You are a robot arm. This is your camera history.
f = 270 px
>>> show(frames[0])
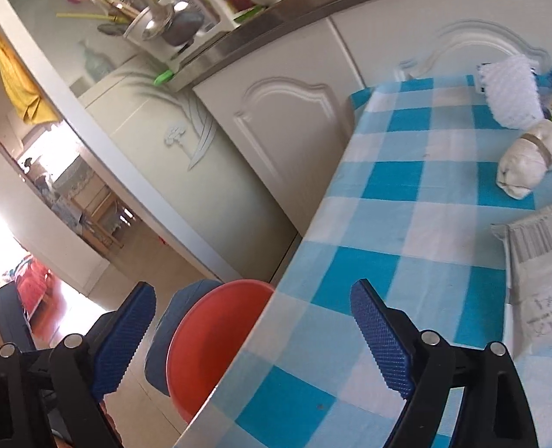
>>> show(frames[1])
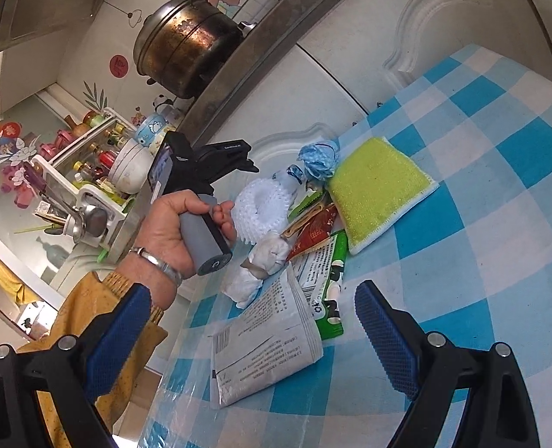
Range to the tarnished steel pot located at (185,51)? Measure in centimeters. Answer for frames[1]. around 47.6 cm
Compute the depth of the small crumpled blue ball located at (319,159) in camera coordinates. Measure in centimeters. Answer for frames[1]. around 28.5 cm
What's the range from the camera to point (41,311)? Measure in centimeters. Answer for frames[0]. around 255.0 cm
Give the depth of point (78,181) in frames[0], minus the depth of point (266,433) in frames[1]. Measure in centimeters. 169.1 cm
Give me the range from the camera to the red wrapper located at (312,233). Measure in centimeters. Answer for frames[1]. around 27.5 cm
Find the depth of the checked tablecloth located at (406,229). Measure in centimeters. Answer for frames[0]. around 20.0 cm
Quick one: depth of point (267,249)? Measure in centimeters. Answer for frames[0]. around 95.6 cm
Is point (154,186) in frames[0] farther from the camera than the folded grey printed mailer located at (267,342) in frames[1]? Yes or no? yes
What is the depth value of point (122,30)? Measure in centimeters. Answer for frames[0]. around 39.1 cm
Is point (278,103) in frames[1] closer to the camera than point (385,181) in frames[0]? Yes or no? no
